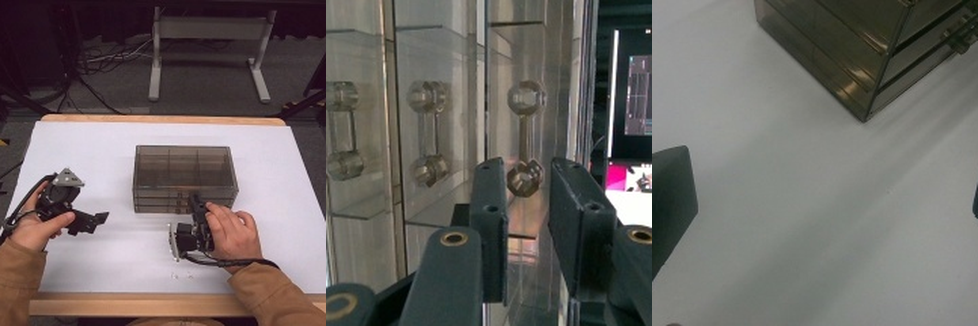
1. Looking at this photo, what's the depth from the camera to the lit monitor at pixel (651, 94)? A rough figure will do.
142cm
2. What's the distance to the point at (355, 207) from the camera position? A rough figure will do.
13cm
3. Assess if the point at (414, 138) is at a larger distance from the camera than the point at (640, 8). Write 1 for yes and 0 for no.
0
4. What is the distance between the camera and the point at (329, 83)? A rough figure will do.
12cm
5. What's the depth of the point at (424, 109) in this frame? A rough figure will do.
11cm
